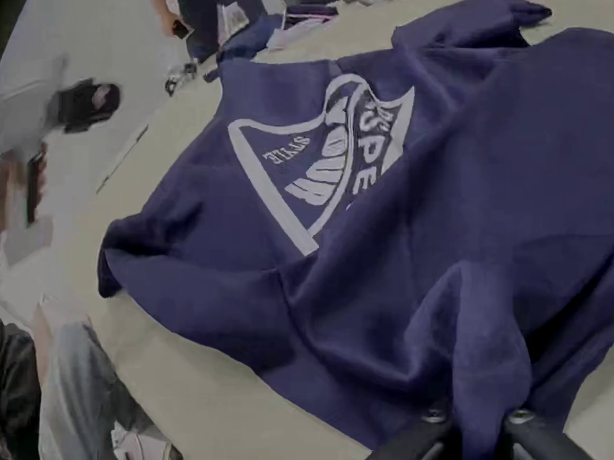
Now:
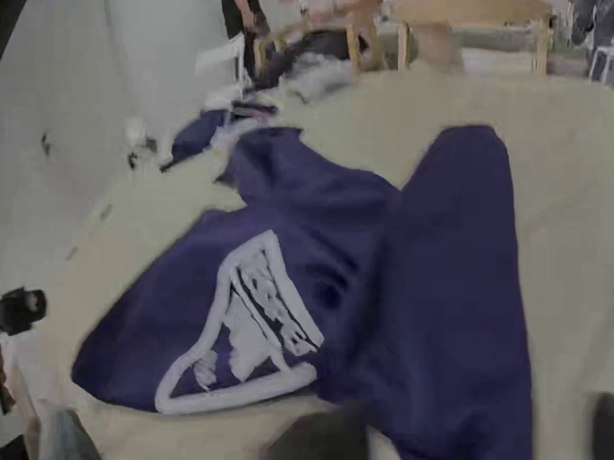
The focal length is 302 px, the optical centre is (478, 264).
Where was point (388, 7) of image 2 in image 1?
out of view
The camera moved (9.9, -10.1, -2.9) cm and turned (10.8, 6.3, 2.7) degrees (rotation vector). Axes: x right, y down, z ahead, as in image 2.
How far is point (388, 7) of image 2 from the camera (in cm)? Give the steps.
Match in image 1: out of view, so can't triangulate
Estimated depth ≈ 64.7 cm
